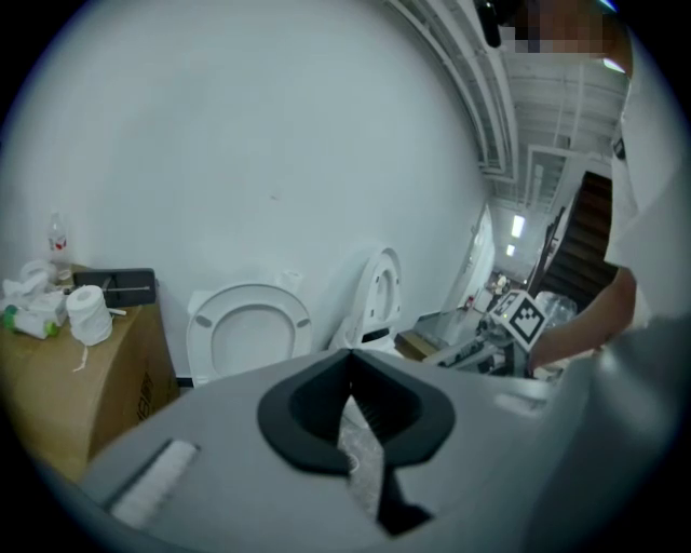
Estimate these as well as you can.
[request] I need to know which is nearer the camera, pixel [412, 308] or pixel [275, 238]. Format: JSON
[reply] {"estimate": "pixel [275, 238]"}
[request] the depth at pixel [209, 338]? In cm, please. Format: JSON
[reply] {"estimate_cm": 32.2}
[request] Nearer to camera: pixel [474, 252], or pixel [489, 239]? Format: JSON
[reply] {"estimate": "pixel [474, 252]"}
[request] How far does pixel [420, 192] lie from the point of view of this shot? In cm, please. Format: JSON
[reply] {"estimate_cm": 109.9}
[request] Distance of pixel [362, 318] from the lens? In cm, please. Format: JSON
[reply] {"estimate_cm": 80.3}
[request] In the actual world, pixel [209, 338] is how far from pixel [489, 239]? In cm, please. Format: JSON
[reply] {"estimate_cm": 491.7}
